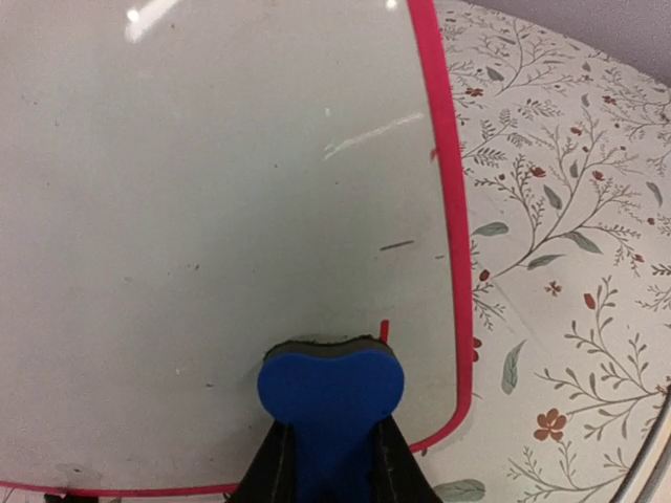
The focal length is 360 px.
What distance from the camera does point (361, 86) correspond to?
2.80 inches

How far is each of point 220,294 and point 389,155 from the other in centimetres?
5.4

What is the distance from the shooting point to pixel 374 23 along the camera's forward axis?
65 mm

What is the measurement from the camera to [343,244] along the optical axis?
0.087 m

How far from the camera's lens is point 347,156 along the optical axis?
7.8cm

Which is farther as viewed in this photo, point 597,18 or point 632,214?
point 597,18

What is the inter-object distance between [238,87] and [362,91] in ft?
0.086

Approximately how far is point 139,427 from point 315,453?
7.2cm

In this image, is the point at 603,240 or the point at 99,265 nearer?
the point at 99,265

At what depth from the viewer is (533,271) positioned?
0.631 ft

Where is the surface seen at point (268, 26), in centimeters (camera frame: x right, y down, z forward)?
(-1.3, -4.5, 6.3)

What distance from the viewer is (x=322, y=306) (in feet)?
0.306

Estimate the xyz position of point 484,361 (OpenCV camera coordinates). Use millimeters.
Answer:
(80, 60, 169)

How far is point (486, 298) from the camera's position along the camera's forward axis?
0.618 feet

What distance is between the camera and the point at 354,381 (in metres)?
0.084

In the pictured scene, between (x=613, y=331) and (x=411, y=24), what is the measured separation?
20.1cm
